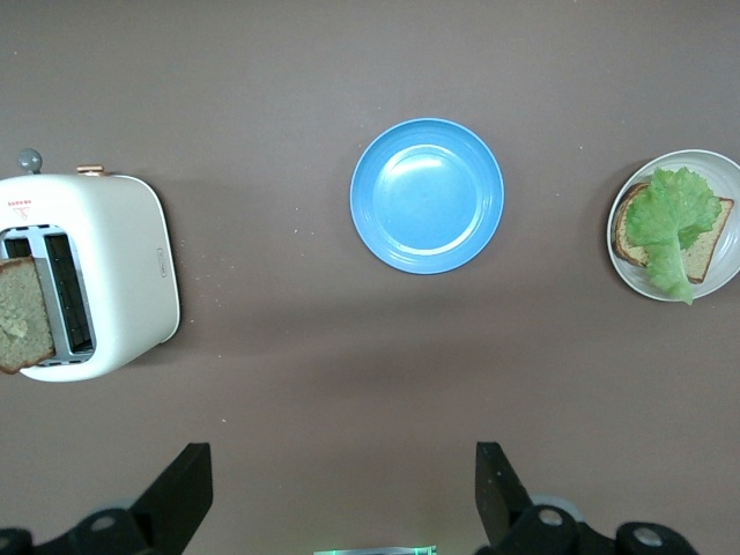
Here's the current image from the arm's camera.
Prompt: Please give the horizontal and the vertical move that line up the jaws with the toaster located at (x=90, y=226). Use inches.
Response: 11.1 in left; 3.7 in up

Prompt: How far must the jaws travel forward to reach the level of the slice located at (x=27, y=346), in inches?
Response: 11.1 in

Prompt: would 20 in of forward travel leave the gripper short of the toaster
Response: Nope

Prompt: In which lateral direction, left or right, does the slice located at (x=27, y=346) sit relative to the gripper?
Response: Left

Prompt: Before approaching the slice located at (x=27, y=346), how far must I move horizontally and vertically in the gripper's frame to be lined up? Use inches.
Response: 13.4 in left; 1.1 in down

